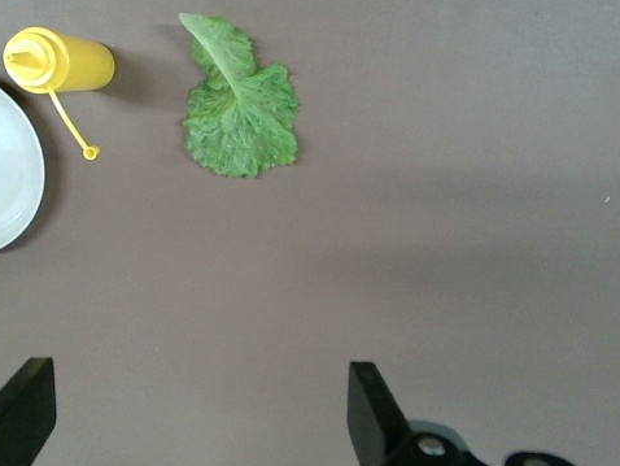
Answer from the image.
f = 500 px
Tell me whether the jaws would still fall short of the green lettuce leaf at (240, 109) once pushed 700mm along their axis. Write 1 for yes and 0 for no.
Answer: 0
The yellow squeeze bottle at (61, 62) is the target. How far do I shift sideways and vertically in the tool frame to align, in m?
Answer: left 0.118, up 0.129
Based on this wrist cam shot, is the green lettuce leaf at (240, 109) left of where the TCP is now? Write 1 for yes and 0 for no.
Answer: 0
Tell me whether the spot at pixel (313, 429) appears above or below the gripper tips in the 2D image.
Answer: below
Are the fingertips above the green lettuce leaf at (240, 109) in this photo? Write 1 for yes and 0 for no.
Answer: 0
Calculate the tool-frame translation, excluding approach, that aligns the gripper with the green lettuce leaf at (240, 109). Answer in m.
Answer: right 0.015, up 0.099
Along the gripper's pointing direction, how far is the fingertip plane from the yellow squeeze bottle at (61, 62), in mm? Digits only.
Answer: 222
